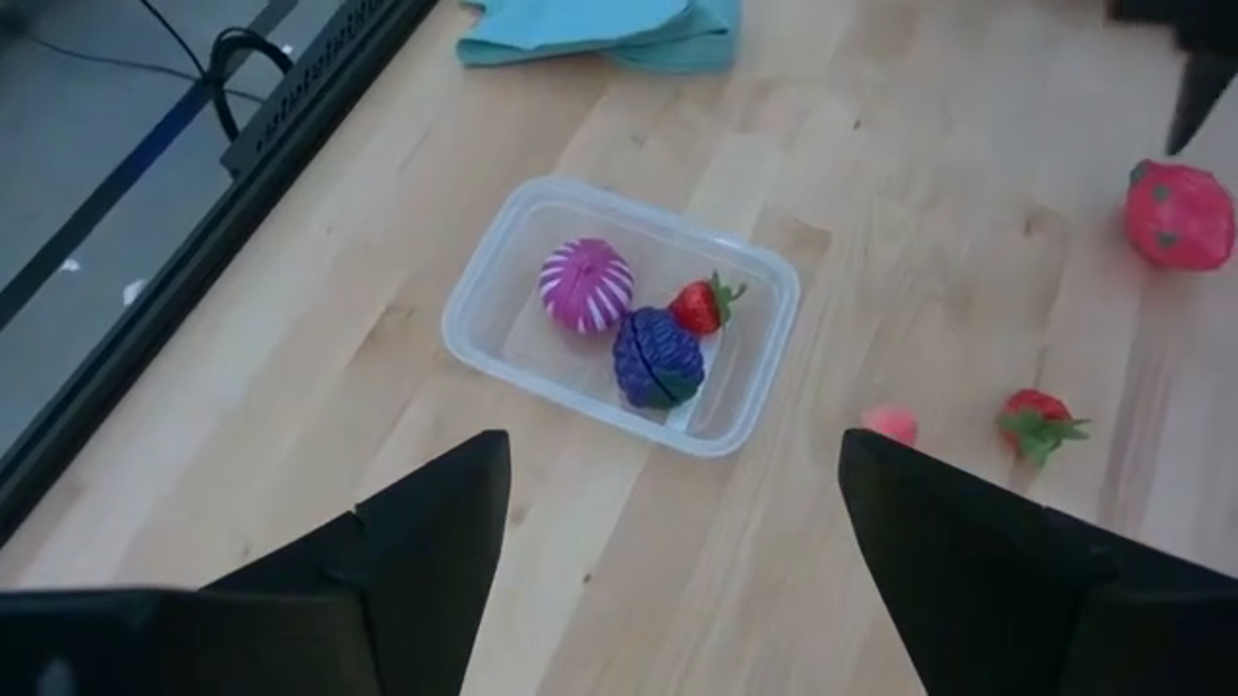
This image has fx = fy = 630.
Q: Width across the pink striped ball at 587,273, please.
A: approximately 5.6 centimetres
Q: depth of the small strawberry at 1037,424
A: approximately 33.0 centimetres
